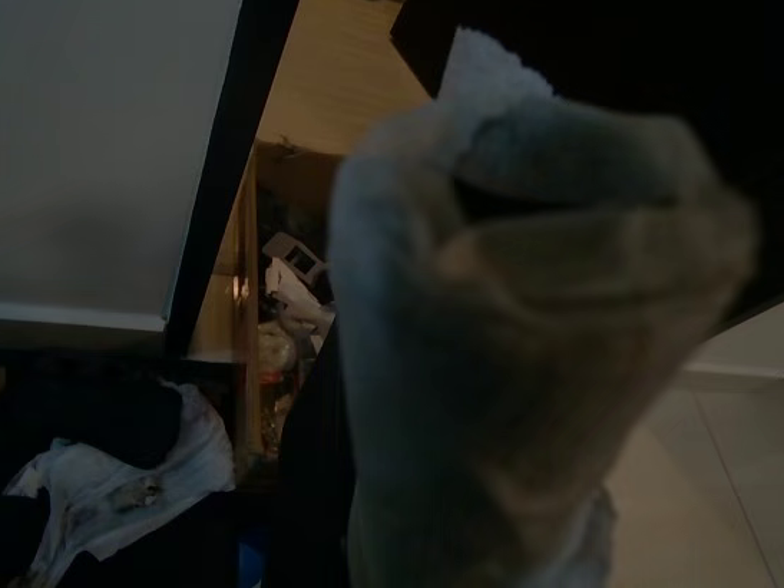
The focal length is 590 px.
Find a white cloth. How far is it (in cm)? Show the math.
Location: (109, 502)
Edge pixels: (91, 447), (141, 537)
Apparent size = sqrt((141 - 91)^2 + (537 - 447)^2) = 103 px
Physical size ≈ 11.1 cm
Distance from the camera = focal length * physical size / apparent size = 590 * 11.1 / 103 = 63.6 cm
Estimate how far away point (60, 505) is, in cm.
60.7
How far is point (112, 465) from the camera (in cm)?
63.9
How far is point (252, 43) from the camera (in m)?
0.35
